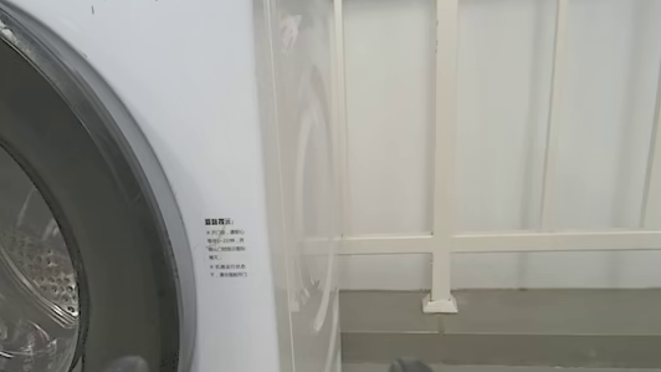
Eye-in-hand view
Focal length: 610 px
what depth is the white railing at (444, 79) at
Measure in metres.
1.38 m
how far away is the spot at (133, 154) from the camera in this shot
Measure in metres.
0.42 m
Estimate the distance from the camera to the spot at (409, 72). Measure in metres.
1.52 m
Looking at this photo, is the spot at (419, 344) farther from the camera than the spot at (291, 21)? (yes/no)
Yes
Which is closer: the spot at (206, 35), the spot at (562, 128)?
The spot at (206, 35)
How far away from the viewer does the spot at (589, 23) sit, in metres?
1.46 m
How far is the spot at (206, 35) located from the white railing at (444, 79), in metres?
1.00 m
